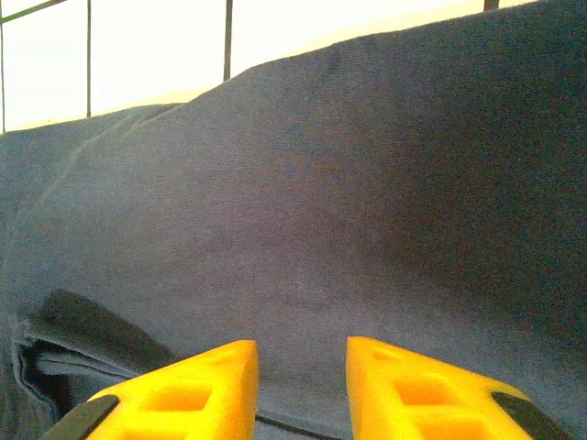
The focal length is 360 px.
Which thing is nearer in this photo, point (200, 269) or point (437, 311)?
point (437, 311)

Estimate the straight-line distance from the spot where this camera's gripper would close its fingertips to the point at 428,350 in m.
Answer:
0.05

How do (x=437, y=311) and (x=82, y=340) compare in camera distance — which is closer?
(x=437, y=311)

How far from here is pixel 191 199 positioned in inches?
6.68

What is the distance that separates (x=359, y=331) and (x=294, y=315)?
0.03m

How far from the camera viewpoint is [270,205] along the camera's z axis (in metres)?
0.15

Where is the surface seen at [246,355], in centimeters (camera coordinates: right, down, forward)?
(-1.0, 2.9, 7.9)

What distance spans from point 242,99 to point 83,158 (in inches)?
4.41

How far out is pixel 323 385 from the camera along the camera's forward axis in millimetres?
141

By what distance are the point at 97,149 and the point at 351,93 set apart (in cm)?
14.6

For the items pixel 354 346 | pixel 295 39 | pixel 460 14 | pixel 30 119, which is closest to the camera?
pixel 354 346

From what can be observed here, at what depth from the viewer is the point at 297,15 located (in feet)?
0.45

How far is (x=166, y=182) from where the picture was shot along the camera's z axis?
17.6 cm

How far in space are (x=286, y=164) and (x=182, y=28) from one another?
0.281ft

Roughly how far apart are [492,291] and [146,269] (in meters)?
0.16

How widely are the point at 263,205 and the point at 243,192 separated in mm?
12

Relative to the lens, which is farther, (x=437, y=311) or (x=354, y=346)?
(x=437, y=311)

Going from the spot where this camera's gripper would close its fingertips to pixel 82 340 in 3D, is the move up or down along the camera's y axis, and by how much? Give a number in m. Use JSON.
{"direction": "down", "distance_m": 0.034}

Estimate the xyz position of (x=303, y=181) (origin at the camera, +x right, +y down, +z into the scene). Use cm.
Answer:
(0.4, -1.7, 14.1)

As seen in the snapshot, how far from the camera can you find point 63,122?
21.6 cm

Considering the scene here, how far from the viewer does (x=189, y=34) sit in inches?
6.47

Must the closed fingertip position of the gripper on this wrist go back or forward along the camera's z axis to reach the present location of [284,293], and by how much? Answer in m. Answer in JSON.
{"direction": "forward", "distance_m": 0.055}

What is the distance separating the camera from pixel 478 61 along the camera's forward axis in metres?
0.11

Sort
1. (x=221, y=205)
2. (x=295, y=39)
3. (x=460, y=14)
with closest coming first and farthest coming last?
1. (x=460, y=14)
2. (x=295, y=39)
3. (x=221, y=205)

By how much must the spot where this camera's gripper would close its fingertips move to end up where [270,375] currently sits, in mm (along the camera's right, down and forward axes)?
(-12, 30, 60)

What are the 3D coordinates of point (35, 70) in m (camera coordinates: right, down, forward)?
(-0.165, -0.098, 0.229)

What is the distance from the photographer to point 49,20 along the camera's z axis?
0.715 feet
